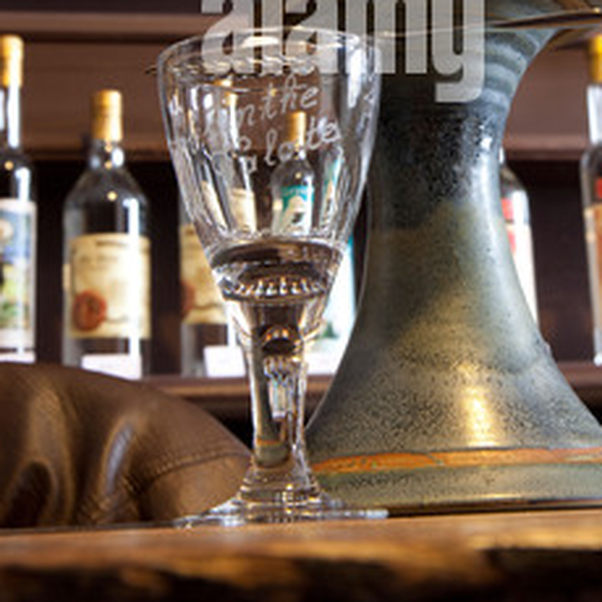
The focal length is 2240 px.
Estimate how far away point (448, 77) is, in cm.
101.1
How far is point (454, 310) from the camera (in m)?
0.977
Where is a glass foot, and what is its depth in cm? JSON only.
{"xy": [278, 511], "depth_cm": 76.8}
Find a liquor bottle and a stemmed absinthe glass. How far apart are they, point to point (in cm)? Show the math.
Liquor bottle: at (3, 221), depth ≈ 191.7 cm
Stemmed absinthe glass: at (273, 221), depth ≈ 80.9 cm
Offset in the image plane ≈ 27.7 cm
Depth offset = 191.7 - 80.9 = 110.8 cm
Distance = √(offset in the image plane² + depth offset²) = √(27.7² + 110.8²) = 114.2 cm
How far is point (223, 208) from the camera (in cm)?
81.1
